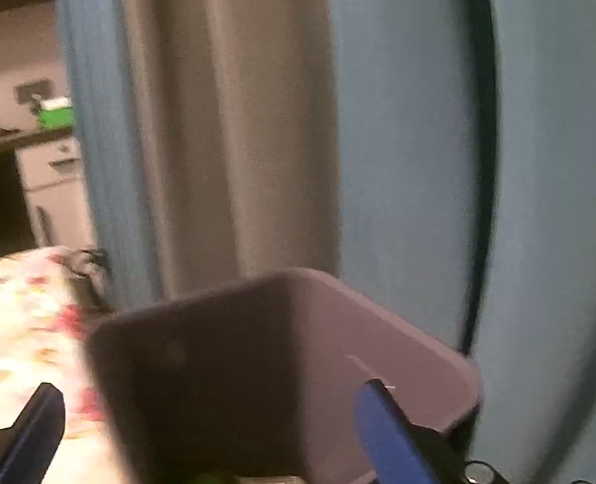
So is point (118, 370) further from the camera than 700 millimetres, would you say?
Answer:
no
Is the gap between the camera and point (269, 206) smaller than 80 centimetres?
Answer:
yes
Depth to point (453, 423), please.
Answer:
about 22.4 centimetres
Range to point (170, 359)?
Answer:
about 35.4 centimetres
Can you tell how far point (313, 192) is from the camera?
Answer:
about 39.6 centimetres
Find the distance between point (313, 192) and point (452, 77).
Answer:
about 19.0 centimetres
